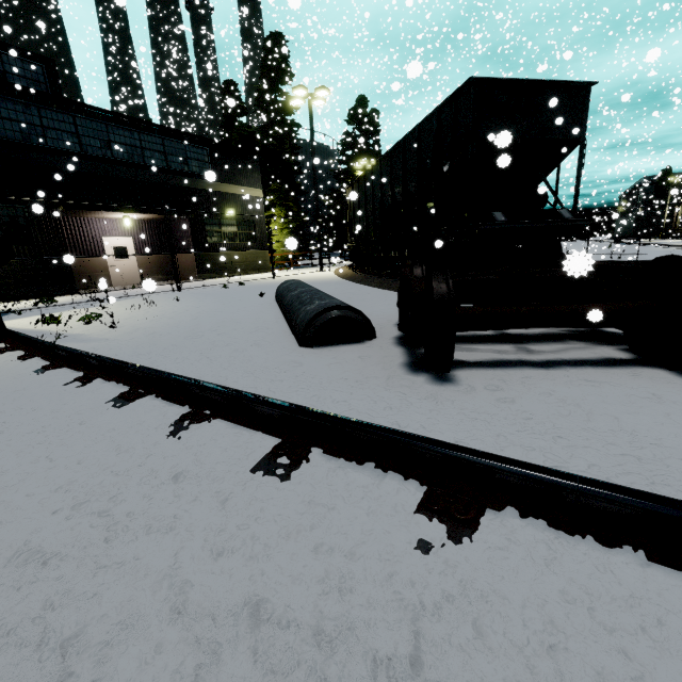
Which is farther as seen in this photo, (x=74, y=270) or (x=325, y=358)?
(x=74, y=270)

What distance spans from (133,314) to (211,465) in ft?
25.1

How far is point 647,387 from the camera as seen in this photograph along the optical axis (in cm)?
268

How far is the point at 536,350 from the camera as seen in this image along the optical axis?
3766 mm

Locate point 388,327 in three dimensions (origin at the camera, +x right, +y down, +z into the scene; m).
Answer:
(0.73, -0.20, 5.25)

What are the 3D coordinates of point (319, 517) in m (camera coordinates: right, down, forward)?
(-0.09, 0.72, 1.38)

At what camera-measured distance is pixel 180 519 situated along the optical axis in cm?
143

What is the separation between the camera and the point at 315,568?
119 cm

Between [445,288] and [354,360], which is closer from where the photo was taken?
[445,288]

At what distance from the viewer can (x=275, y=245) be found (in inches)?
1077

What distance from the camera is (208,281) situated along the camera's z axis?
18.2m

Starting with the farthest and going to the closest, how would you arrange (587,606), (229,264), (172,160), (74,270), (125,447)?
(229,264) → (172,160) → (74,270) → (125,447) → (587,606)

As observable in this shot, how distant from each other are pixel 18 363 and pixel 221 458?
11.9 ft

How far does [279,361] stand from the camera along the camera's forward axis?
3.85 metres

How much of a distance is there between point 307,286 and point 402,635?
664cm

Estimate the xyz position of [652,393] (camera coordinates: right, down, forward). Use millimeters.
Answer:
(2346, 397, 2566)

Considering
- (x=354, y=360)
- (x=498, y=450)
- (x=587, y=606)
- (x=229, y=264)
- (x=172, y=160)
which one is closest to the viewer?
(x=587, y=606)

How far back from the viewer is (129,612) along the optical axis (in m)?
1.07

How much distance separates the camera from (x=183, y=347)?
15.5 ft

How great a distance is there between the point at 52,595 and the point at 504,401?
2.67m

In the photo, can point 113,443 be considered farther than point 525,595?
Yes

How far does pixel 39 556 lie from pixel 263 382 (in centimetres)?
184

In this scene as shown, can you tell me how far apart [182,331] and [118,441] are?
4.02 meters
